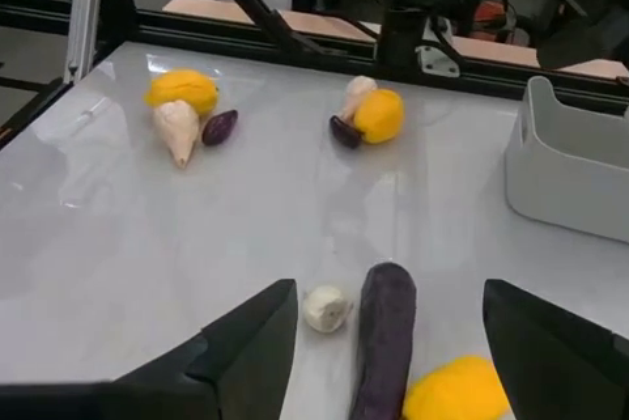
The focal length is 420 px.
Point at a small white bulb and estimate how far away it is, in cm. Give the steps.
Pixel: (324, 306)
Opposite edges: (308, 325), (342, 291)
Span in pixels = sqrt((342 - 308)**2 + (325 - 291)**2) = 48 px
Physical span ~ 3.3 cm
Depth = focal length * physical span / span in pixels = 420 * 3.3 / 48 = 28.9 cm
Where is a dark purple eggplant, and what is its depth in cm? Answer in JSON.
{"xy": [379, 344], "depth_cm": 25.7}
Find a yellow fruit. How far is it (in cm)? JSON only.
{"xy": [455, 402], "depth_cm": 23.2}
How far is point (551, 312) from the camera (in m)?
0.086
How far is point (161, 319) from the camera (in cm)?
28.8
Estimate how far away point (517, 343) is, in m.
0.086
